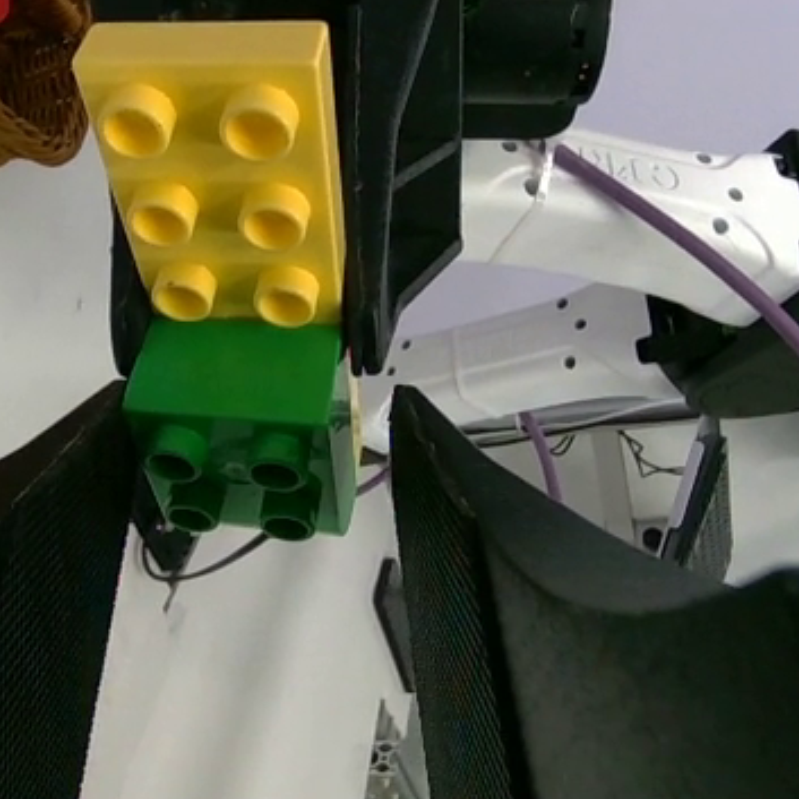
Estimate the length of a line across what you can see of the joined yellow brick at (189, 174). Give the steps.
Actual size: about 3.0 cm
Opposite edges: (109, 179), (337, 166)
Size in pixels = sqrt((337 - 109)^2 + (179 - 166)^2) = 228 px
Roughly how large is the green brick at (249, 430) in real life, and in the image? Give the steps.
Actual size: about 3.2 cm
Opposite edges: (134, 430), (354, 430)
Size in pixels = 354 - 134 = 220 px
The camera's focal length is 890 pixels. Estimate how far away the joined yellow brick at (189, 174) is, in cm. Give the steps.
Distance from the camera = focal length * actual size / size in pixels = 890 * 3.0 / 228 = 11.7 cm
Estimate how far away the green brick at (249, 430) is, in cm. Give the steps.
Distance from the camera = focal length * actual size / size in pixels = 890 * 3.2 / 220 = 12.9 cm
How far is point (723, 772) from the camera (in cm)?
4.0
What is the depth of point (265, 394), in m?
0.125
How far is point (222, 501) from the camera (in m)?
0.137
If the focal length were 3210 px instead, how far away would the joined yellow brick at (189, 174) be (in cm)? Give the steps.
Distance from the camera = focal length * actual size / size in pixels = 3210 * 3.0 / 228 = 42.2 cm
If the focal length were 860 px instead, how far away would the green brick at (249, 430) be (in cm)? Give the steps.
Distance from the camera = focal length * actual size / size in pixels = 860 * 3.2 / 220 = 12.5 cm
